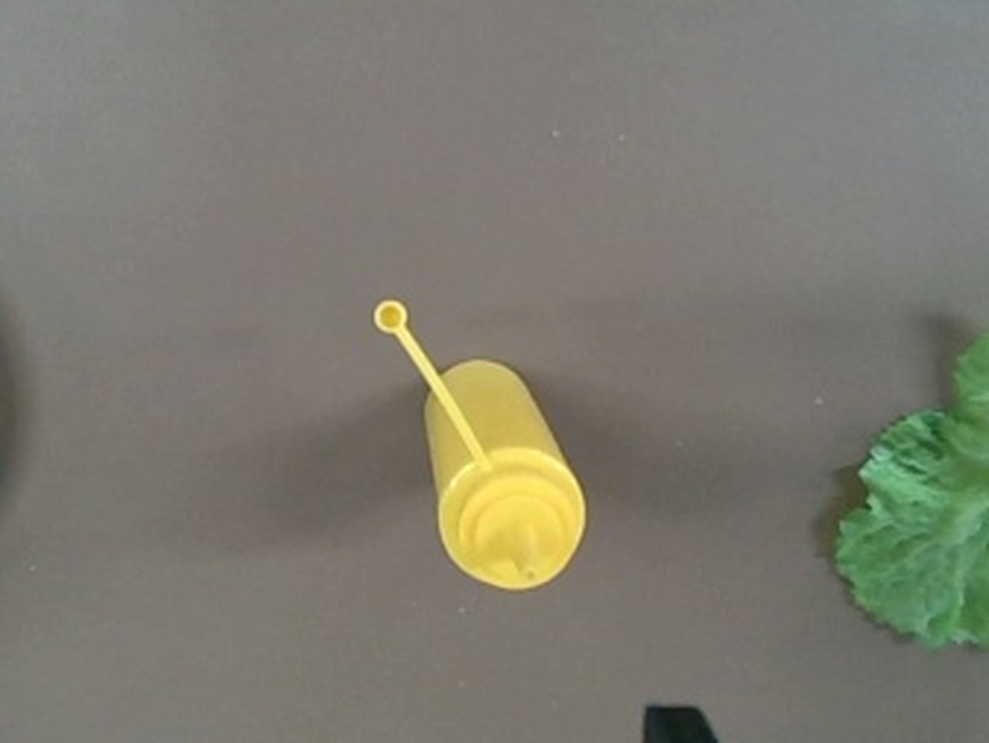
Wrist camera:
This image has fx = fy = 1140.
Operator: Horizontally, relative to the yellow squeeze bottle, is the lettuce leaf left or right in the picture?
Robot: right
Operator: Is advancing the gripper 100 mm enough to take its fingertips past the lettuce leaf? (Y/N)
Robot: N.
